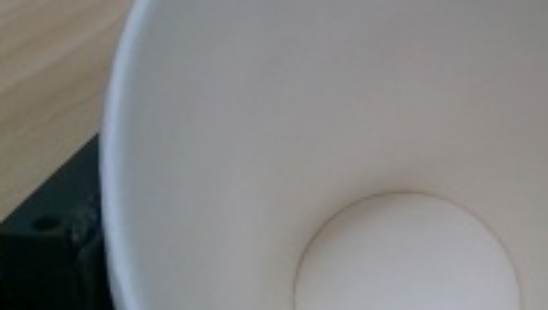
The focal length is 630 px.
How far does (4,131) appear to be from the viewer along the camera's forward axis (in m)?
0.216

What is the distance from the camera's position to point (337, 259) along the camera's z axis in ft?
0.503

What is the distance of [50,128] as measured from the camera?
216 mm

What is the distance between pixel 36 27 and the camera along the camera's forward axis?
0.236 meters

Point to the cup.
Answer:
[445,181]

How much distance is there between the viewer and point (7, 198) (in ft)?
0.673

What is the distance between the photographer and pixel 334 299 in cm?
14.7
